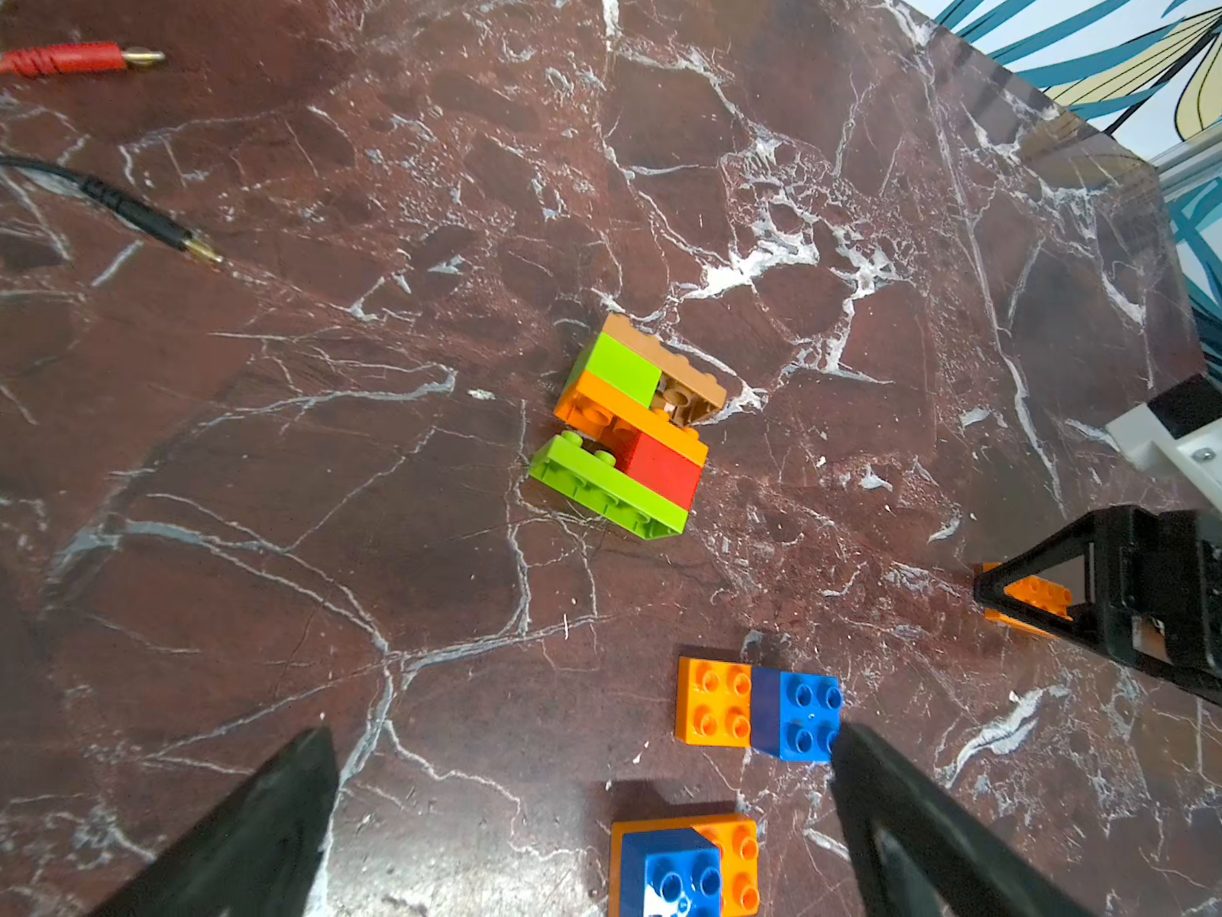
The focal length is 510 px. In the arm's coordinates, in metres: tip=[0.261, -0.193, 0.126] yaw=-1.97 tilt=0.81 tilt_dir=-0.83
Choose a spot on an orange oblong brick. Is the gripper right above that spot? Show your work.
Orange oblong brick: pixel (596, 409)
Where the gripper would land: (460, 671)
Error right in the picture ~ 0.048 m
Error up in the picture ~ 0.098 m
Picture right, in the arm's axes = (cos(yaw), sin(yaw)) = (cos(-1.97), sin(-1.97)) = (-0.389, -0.921)
Picture up, in the arm's axes = (-sin(yaw), cos(yaw)) = (0.921, -0.389)
Move = error right * picture right + error up * picture up = 0.048 * (-0.389, -0.921) + 0.098 * (0.921, -0.389) = (0.072, -0.082) m
Goal = tip + move = (0.261, -0.193) + (0.072, -0.082) = (0.333, -0.275) m
Distance to move = sqrt(0.072**2 + (-0.082)**2) = 0.109 m
Lined up (within 0.02 m)? 0.109 >= 0.02, so no
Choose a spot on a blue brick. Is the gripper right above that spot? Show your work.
Blue brick: pixel (794, 701)
Where the gripper would land: (460, 671)
Error right in the picture ~ 0.130 m
Error up in the picture ~ -0.013 m
Picture right, in the arm's axes = (cos(yaw), sin(yaw)) = (cos(-1.97), sin(-1.97)) = (-0.389, -0.921)
Picture up, in the arm's axes = (-sin(yaw), cos(yaw)) = (0.921, -0.389)
Move = error right * picture right + error up * picture up = 0.130 * (-0.389, -0.921) + (-0.013) * (0.921, -0.389) = (-0.063, -0.115) m
Goal = tip + move = (0.261, -0.193) + (-0.063, -0.115) = (0.198, -0.308) m
Distance to move = sqrt((-0.063)**2 + (-0.115)**2) = 0.131 m
Lined up (within 0.02 m)? 0.131 >= 0.02, so no
